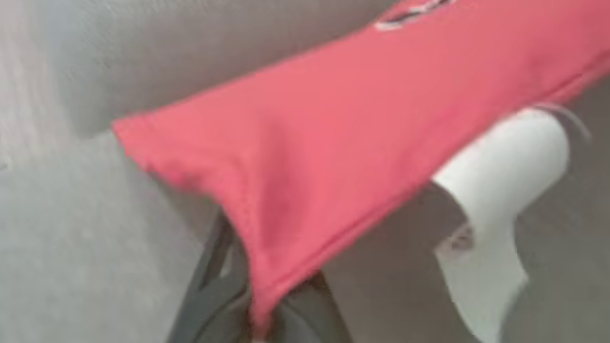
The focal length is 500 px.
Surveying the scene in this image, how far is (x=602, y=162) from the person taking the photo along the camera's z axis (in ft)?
0.612

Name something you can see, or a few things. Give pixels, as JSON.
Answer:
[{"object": "red garment", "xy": [470, 76]}]

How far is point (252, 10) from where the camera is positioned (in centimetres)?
38.0

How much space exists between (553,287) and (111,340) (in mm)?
132

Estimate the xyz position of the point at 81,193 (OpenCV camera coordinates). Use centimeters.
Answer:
(-8.8, 0.9, 18.9)

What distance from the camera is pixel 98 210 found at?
0.181m

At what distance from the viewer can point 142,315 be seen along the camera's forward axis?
0.150 metres

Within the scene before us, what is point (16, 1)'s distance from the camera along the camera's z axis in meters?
0.969

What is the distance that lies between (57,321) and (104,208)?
47 millimetres

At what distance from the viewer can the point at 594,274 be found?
157 mm

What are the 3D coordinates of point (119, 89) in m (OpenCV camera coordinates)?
(-0.143, -0.064, 0.373)

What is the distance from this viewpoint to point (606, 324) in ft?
0.480

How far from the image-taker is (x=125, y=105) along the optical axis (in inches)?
14.93

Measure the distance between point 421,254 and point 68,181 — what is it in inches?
5.46

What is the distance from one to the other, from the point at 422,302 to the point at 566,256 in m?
0.049
